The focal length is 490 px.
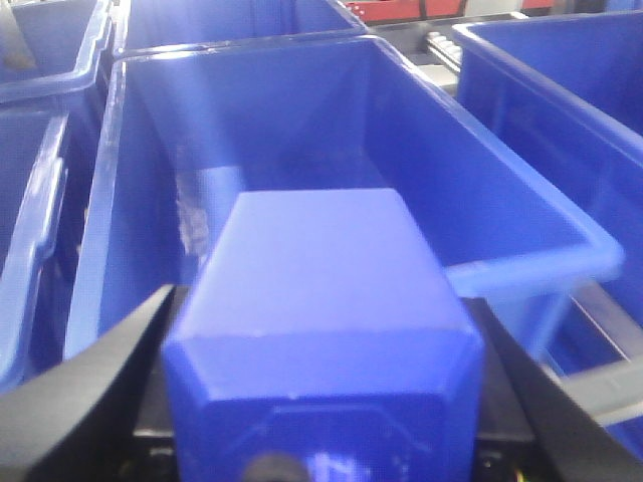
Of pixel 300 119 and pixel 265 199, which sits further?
pixel 300 119

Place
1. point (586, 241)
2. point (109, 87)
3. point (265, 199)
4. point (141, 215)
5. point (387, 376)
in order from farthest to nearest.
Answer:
point (109, 87)
point (141, 215)
point (586, 241)
point (265, 199)
point (387, 376)

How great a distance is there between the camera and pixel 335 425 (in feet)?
0.206

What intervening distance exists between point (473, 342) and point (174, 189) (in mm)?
649

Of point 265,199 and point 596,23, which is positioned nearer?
point 265,199

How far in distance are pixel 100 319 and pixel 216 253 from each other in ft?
0.722

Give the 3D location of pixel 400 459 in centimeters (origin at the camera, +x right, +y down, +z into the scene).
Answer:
(1.2, 3.1, 6.5)

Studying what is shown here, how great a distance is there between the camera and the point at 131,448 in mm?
79

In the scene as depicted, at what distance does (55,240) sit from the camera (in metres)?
0.362

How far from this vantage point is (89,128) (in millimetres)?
534

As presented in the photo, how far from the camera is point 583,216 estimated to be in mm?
361

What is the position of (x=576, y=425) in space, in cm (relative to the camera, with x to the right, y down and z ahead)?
(3.8, 2.9, 7.2)

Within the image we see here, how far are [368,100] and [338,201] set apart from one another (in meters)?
0.616

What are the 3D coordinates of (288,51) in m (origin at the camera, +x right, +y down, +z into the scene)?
(-0.028, -0.220, 0.652)

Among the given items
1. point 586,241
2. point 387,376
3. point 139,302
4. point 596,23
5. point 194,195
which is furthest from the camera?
point 596,23

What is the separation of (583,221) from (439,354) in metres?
0.341

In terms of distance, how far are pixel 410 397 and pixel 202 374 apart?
0.026 m

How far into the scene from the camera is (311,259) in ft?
0.303

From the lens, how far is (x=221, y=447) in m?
0.064

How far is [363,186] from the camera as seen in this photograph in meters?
0.681

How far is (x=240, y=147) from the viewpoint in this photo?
711mm

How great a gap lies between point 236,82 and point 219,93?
27mm

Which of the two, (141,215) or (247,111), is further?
(247,111)
